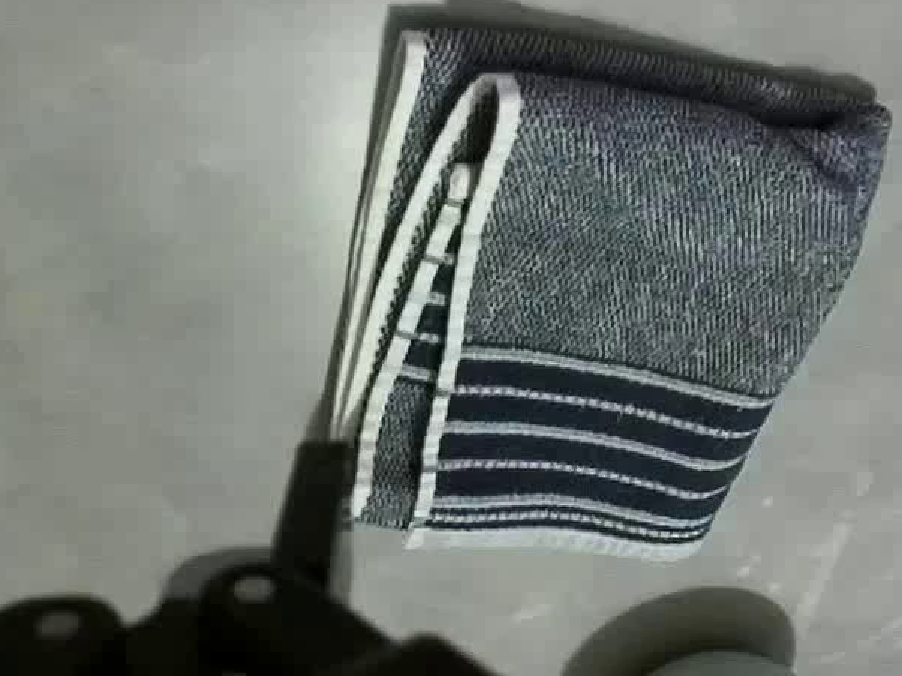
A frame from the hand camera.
[INFO] object width the towel at pixel (612, 212): 211 mm.
[INFO] the towel at pixel (612, 212) range from camera: 446 mm.
